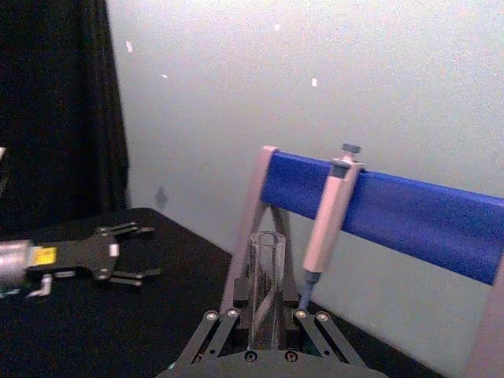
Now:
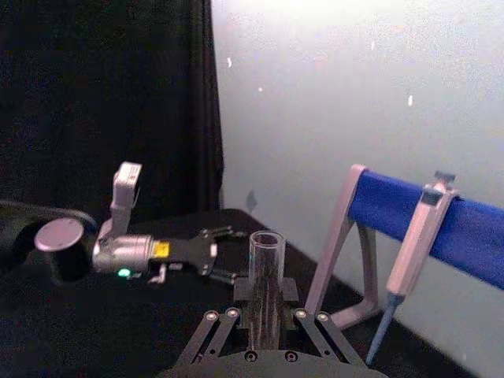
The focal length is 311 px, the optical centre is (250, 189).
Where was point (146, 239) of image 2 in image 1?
[23, 245]
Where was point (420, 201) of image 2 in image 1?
[330, 176]
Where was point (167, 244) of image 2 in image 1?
[52, 249]
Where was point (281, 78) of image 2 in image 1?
[186, 63]
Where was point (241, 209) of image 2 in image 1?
[150, 207]
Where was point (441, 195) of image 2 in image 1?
[348, 168]
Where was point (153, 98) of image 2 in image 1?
[36, 83]
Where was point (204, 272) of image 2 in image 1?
[102, 277]
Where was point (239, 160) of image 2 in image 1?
[146, 155]
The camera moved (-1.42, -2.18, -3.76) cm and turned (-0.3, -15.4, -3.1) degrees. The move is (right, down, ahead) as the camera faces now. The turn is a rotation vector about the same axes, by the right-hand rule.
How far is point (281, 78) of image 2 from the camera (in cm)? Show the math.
Same point in image 1: (186, 63)
Lens distortion: small
With the camera's turn undone = (186, 63) rotated by (0.3, 15.4, 3.1) degrees = (277, 62)
Disparity in y = 62 - 78 = -16 px
Pixels from centre = 62 - 189 = -127 px
Depth = (focal length * move down - pixels from centre * move ahead) / disparity = (311 * (-2.18) - (-127) * (-3.76)) / (-16) = (-677.98 - 477.52) / (-16) = -1155.5 / (-16) = 72.2 cm
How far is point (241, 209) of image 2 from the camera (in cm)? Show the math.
Same point in image 1: (150, 207)
Lens distortion: small
With the camera's turn undone = (150, 207) rotated by (0.3, 15.4, 3.1) degrees = (236, 202)
Disparity in y = 202 - 209 = -7 px, too small to triangulate
Estimated depth: about 100.9 cm
